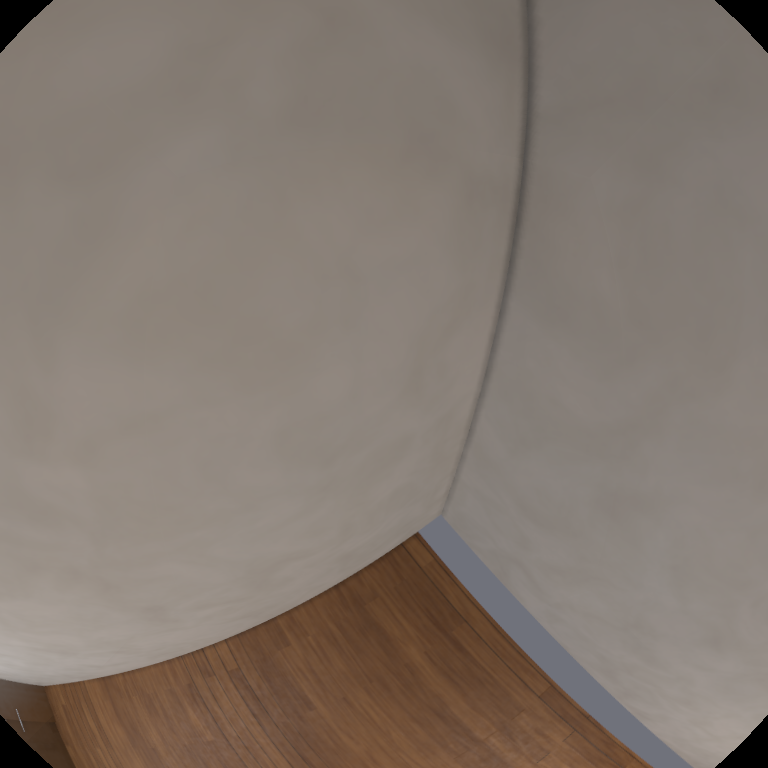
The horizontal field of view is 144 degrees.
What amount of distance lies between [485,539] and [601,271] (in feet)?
6.256

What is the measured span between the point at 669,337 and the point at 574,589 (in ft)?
4.720

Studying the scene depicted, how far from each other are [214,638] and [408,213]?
2891mm

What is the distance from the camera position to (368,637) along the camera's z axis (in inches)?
70.36

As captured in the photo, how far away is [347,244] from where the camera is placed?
478mm

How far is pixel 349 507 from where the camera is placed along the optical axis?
117.0 cm

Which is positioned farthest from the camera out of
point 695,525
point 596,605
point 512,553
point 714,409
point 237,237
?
point 512,553

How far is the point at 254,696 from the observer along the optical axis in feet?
4.470

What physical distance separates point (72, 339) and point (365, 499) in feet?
3.766

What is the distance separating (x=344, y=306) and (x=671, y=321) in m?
0.706

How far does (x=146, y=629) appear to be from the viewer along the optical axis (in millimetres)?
886

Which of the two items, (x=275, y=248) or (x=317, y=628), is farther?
(x=317, y=628)

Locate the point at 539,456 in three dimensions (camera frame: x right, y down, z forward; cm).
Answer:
(60.0, 28.0, 105.3)

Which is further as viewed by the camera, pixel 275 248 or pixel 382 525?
pixel 382 525

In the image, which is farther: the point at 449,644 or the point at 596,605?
the point at 449,644

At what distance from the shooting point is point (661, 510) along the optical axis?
1.970 feet

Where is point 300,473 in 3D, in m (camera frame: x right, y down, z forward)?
(-0.235, 0.252, 0.814)

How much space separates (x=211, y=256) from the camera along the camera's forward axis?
357 millimetres

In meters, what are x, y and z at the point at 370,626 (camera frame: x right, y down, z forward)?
(-0.105, 1.884, 1.850)

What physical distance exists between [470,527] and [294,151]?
2.305 meters

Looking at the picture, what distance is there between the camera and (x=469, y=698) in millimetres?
1357

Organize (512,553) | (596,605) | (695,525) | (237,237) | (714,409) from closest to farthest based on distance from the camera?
(237,237) < (714,409) < (695,525) < (596,605) < (512,553)

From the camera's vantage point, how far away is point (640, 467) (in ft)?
2.122
